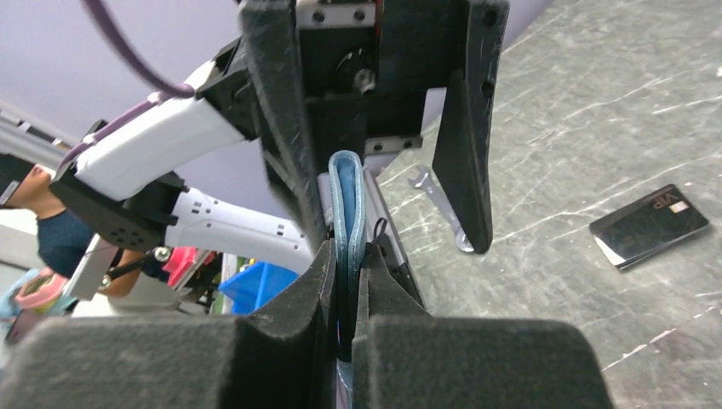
- depth of the black card at pixel <638, 230>
- Approx. 36.7 centimeters
- From this photo, how wide is the black card at pixel <638, 230>?
- Approx. 5.4 centimeters
- distance the spanner at pixel <422, 182> and the black card at pixel <638, 230>
- Approx. 34.2 centimeters
